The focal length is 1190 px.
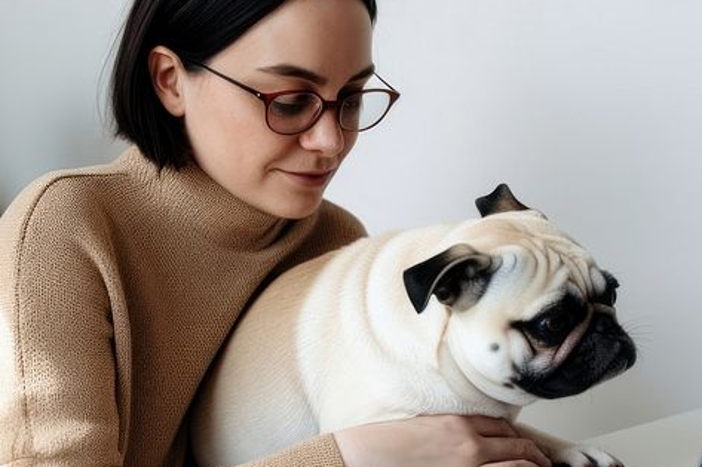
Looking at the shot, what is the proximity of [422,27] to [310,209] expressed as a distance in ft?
1.98

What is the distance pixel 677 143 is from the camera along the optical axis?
156 centimetres

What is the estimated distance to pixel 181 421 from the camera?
4.20 ft

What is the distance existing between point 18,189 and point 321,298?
139 cm

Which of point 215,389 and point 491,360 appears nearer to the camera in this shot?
point 491,360

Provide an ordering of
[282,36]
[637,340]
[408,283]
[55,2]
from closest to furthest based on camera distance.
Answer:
[408,283] → [282,36] → [637,340] → [55,2]

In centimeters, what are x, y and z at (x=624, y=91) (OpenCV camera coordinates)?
(36, -19, 159)

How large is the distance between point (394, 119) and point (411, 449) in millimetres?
903

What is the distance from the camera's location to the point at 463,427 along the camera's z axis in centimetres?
105

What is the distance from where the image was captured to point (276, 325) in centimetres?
124

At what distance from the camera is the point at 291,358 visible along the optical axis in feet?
3.95

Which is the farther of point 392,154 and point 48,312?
point 392,154

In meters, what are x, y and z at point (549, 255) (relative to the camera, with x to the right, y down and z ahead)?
(0.17, 0.02, 1.05)

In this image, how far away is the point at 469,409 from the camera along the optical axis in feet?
3.60

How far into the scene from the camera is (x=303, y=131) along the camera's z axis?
3.91ft

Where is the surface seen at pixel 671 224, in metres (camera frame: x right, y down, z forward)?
(0.42, -0.01, 1.58)

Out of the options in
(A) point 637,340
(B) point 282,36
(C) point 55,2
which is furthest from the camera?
(C) point 55,2

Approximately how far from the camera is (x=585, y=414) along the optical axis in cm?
174

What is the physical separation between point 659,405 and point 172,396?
73 cm

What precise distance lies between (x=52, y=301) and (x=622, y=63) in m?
0.87

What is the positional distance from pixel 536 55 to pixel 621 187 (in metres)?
0.22

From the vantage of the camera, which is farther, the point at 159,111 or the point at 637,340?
the point at 637,340

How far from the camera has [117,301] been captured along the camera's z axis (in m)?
1.12
